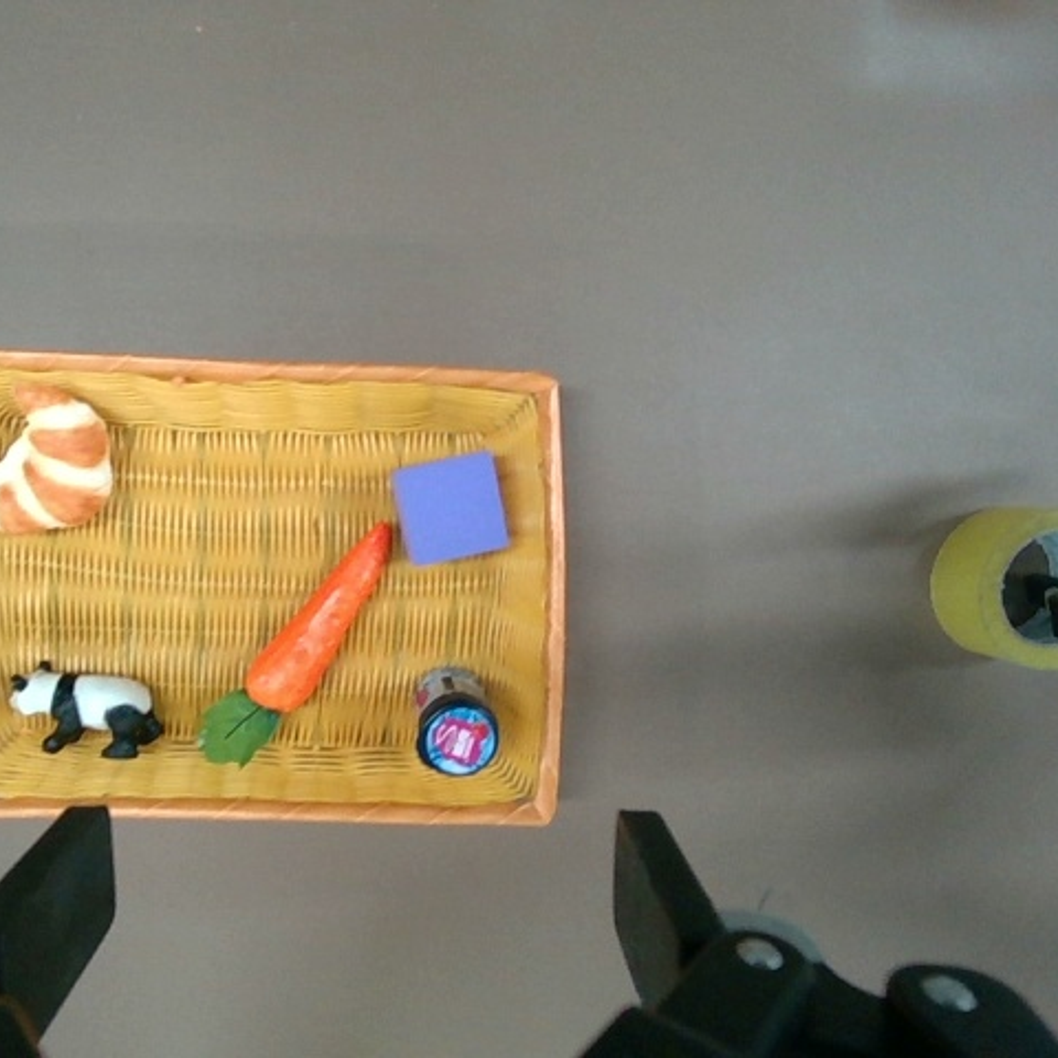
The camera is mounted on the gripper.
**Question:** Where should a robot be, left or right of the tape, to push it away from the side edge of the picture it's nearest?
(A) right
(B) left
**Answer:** A

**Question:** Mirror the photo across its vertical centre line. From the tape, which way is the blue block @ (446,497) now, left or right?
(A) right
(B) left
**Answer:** A

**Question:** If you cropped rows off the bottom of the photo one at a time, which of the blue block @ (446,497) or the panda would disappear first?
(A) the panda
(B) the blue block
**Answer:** A

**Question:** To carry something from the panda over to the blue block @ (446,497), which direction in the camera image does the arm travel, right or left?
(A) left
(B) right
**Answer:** B

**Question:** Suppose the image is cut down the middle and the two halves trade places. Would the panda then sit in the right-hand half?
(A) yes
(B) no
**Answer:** A

